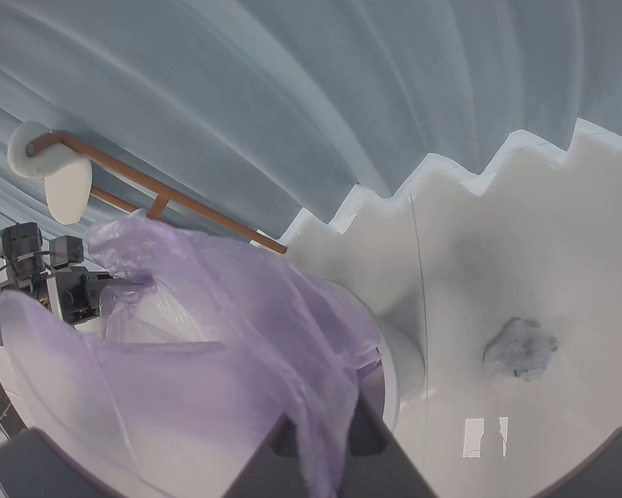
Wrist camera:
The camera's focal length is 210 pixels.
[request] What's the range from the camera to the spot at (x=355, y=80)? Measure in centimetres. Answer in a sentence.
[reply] In this image, the depth of the spot at (x=355, y=80) is roughly 27.7cm.
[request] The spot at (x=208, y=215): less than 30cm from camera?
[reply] no
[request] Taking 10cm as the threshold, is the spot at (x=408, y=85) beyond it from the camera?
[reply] yes
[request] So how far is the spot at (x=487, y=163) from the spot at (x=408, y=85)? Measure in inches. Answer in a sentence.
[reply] In the real scene, the spot at (x=487, y=163) and the spot at (x=408, y=85) are separated by 8.2in, point to point.
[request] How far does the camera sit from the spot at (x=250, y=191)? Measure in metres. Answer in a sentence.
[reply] Along the camera's viewing axis, the spot at (x=250, y=191) is 0.564m out.
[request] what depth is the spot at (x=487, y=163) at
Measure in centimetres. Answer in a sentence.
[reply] Relative to the camera, the spot at (x=487, y=163) sits at a depth of 31.4cm.
